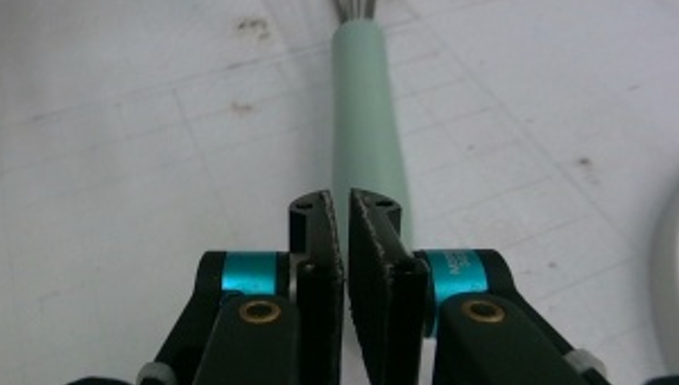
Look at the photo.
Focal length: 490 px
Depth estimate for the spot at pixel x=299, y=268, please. Around 7.5 cm.
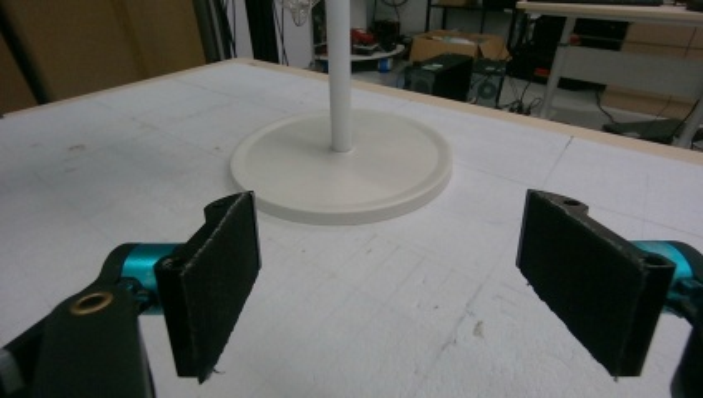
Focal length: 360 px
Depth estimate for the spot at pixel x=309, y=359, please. Around 18.1 cm.
